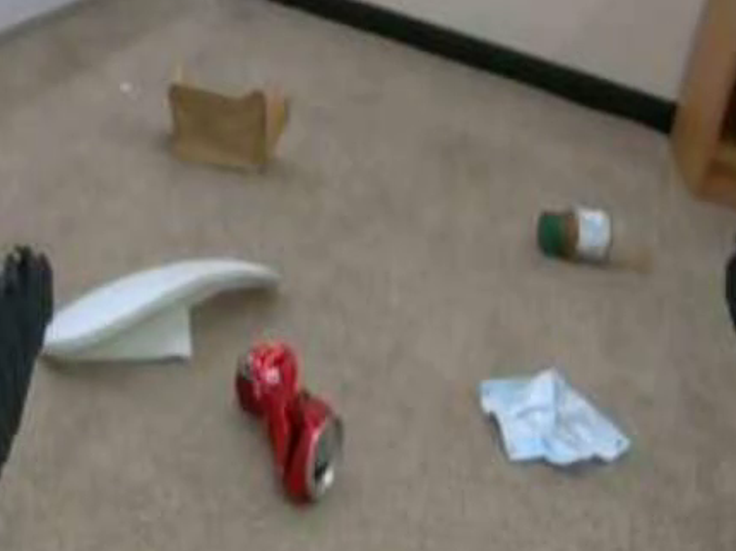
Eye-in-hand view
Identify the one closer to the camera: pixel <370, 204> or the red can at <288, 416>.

The red can at <288, 416> is closer.

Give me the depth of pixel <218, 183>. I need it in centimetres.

108.5 cm or so.

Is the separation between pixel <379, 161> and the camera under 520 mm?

Nope.

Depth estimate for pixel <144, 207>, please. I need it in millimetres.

About 987 mm.

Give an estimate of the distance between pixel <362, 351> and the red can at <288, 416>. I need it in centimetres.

My estimate is 19.0 cm.

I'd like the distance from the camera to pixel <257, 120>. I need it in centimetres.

It's 109.0 cm away.

